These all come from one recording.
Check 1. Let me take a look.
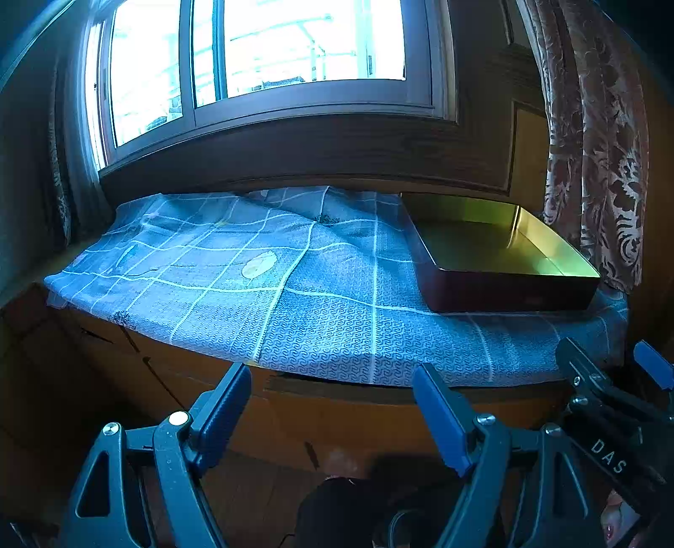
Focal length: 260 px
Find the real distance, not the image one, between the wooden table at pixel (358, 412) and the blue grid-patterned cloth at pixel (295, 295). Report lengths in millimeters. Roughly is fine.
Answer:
136 millimeters.
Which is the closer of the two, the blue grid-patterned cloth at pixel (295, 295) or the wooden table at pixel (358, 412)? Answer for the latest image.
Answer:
The wooden table.
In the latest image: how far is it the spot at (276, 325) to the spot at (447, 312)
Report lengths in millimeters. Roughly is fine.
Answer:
174 millimeters.
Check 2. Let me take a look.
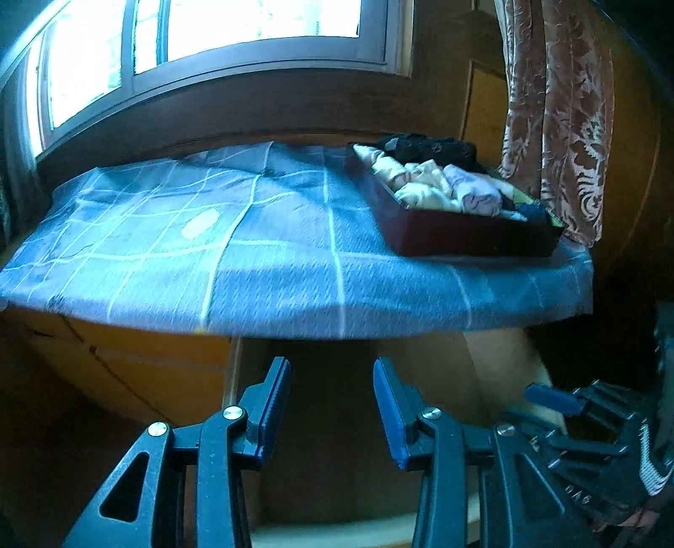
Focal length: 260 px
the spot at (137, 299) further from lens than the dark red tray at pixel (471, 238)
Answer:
No.
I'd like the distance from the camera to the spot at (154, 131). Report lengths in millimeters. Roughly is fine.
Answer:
445 millimeters.
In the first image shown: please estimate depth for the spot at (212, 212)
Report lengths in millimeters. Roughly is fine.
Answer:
513 millimeters.
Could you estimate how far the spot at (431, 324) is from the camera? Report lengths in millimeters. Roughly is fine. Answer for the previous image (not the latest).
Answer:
237 millimeters.
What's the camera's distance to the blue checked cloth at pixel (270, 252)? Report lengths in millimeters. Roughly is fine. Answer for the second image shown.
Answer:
224 millimeters.
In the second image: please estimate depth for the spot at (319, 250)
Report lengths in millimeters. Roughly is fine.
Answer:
233 millimeters.
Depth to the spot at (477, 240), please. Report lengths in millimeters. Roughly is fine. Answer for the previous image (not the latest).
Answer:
431 millimeters.
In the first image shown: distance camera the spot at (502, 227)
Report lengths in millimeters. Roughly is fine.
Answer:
494 millimeters.
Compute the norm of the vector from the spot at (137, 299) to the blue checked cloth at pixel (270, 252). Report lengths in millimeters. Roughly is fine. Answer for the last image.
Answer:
133 millimeters.
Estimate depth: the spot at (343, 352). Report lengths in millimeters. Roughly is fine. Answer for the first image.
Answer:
215 millimeters.
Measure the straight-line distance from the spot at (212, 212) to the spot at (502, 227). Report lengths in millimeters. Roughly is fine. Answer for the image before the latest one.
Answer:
661 millimeters.
